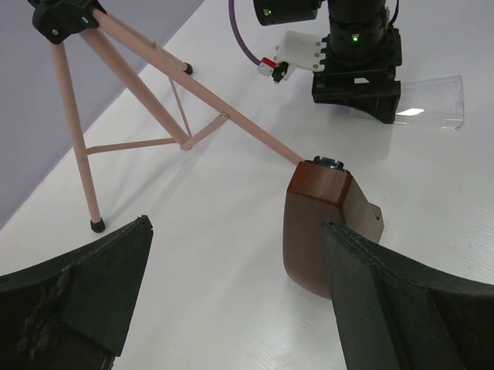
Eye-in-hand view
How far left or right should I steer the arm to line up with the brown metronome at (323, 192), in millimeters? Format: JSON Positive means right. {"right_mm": 55}
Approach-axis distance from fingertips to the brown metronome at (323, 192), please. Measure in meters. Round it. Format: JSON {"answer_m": 0.04}
